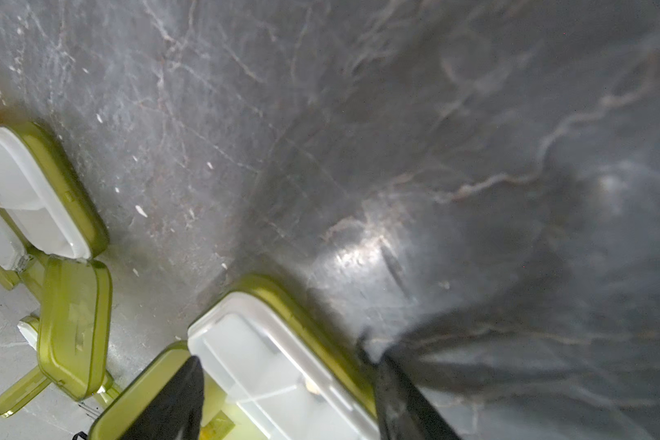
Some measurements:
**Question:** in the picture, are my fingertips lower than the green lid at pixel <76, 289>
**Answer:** yes

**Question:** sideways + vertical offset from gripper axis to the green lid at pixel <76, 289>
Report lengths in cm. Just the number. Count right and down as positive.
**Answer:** (-12.7, 2.1)

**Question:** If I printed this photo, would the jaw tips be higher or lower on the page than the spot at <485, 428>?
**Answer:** higher

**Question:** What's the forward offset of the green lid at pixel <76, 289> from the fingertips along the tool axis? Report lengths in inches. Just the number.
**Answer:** 2.4

